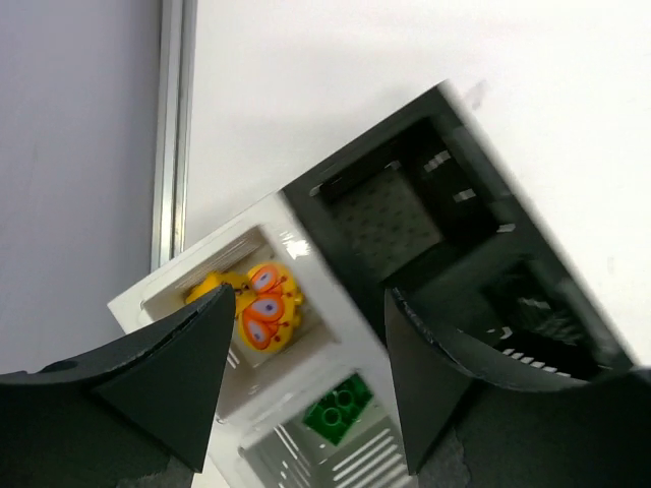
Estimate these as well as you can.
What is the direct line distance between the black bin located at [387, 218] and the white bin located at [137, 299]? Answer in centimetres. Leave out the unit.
19.0
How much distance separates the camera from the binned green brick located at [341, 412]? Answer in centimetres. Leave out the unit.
28.8
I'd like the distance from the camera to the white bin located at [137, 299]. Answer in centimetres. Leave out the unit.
20.7
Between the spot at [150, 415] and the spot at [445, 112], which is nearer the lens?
spot at [150, 415]
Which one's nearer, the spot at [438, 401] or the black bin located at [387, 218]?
spot at [438, 401]
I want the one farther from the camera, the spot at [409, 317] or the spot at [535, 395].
spot at [409, 317]
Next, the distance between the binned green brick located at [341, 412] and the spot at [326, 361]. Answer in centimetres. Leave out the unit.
10.1
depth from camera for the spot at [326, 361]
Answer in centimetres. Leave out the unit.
20.8
